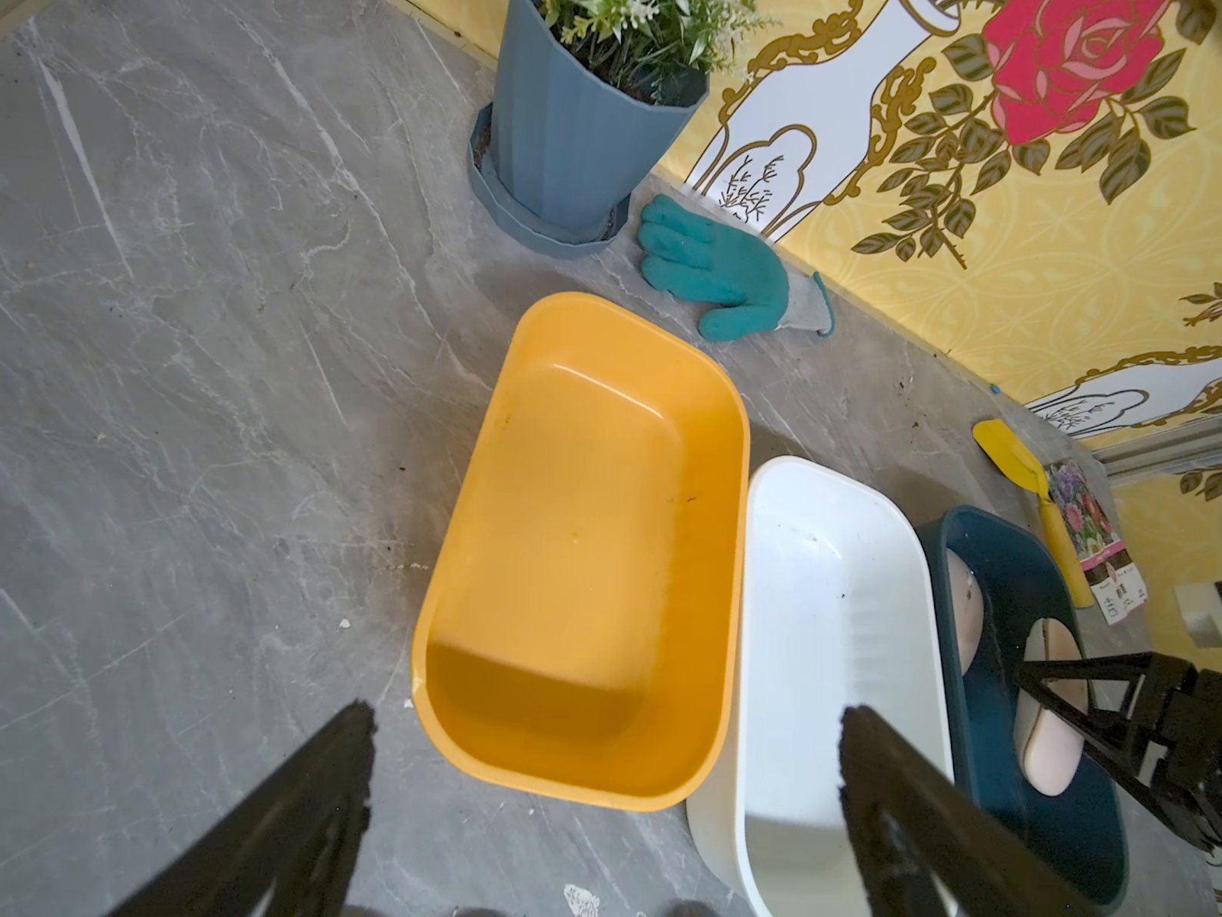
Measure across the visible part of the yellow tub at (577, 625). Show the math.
Physical size ≈ 24.7 cm
Edges: (536, 791), (674, 337)
Size in pixels = √((674 − 536)² + (791 − 337)²) = 475 px
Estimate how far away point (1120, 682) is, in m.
0.287
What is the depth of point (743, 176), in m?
0.511
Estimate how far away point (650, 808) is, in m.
0.230
